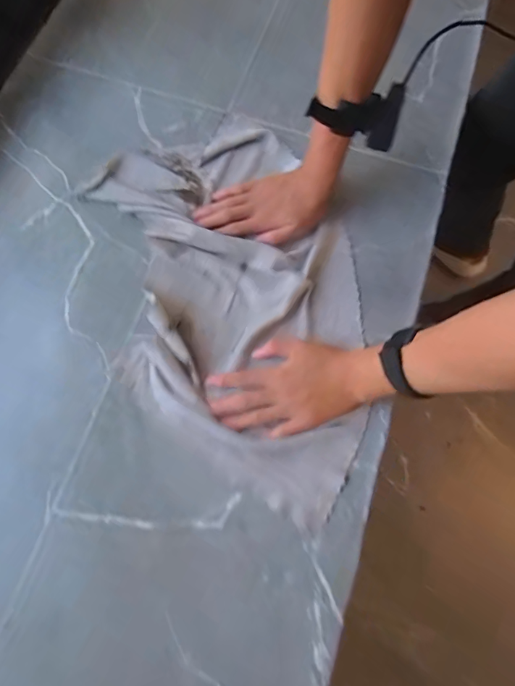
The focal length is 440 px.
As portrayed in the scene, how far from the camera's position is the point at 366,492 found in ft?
1.62

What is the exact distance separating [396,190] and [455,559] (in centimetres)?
136.5

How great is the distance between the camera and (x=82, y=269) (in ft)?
1.80

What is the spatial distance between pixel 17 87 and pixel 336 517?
720 mm

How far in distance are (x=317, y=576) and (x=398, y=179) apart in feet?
1.62

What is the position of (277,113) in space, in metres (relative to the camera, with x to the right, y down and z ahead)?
(0.028, -0.327, 0.607)

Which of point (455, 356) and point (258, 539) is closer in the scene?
point (455, 356)

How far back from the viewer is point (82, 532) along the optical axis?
0.48 m

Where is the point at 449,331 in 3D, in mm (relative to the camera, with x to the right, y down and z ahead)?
(156, -10, 365)

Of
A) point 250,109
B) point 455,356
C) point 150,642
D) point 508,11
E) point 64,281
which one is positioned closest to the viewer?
point 455,356

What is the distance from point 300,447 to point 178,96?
1.717ft

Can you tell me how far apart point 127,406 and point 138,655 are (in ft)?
0.79

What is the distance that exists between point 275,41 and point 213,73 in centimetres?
10.9

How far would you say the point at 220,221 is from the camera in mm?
555

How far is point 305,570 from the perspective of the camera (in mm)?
480

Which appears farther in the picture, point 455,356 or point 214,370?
point 214,370

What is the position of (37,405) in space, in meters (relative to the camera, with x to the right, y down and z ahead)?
(-0.257, 0.072, 0.512)

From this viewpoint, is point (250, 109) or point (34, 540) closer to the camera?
point (34, 540)

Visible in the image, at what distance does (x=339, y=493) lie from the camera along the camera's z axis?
49.6 cm

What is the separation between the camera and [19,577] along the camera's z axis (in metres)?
0.47

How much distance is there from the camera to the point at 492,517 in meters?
1.49

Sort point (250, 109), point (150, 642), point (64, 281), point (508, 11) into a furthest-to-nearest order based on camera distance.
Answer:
point (508, 11) → point (250, 109) → point (64, 281) → point (150, 642)

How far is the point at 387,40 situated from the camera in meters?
0.40
